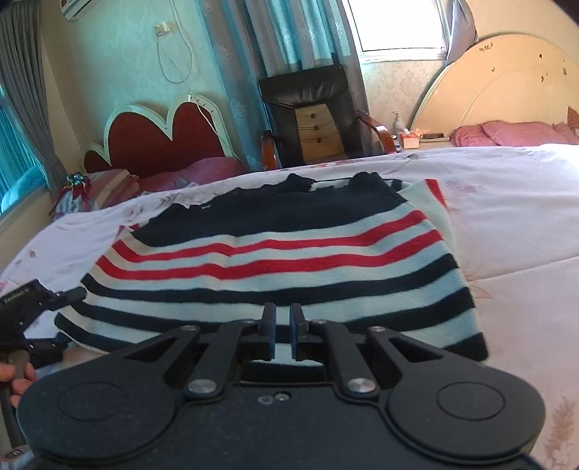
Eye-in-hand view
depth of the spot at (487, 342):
15 cm
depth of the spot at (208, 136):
158 cm
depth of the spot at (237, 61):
123 cm
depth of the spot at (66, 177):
161 cm
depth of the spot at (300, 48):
115 cm
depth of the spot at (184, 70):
136 cm
